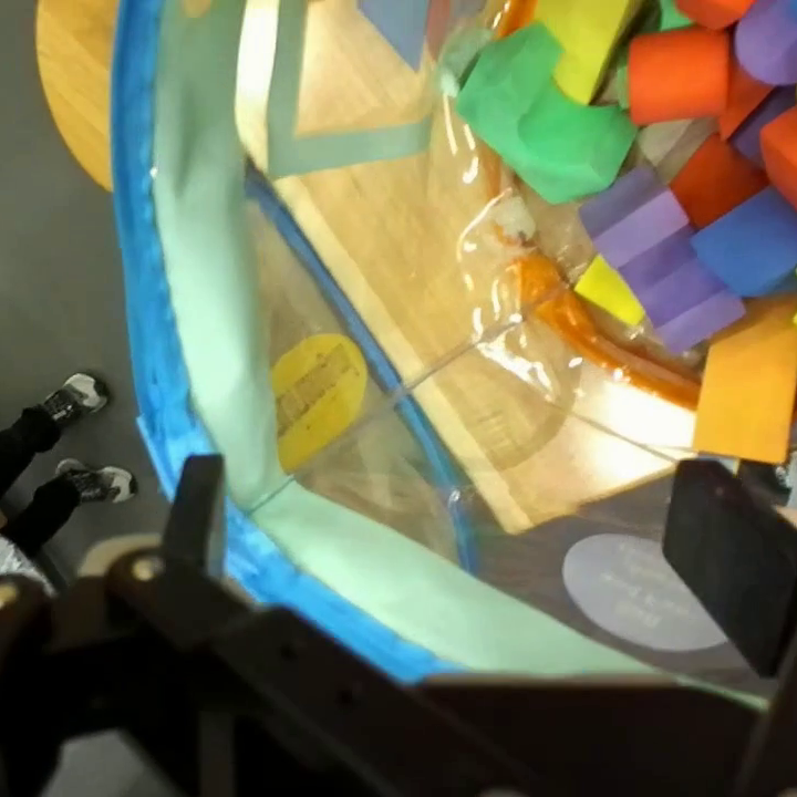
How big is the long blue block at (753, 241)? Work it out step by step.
True span ≈ 3.6 cm
Opposite edges: (726, 214), (787, 275)
Apparent span = √((787 - 726)² + (275 - 214)²) = 86 px
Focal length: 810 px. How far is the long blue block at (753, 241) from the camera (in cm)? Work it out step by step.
Distance = focal length × true span / apparent span = 810 × 3.6 / 86 = 33.9 cm
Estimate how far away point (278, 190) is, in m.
0.51
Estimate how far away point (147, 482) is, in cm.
214.3
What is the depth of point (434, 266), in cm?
47.7
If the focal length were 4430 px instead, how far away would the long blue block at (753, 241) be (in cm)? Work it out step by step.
Distance = focal length × true span / apparent span = 4430 × 3.6 / 86 = 185.4 cm
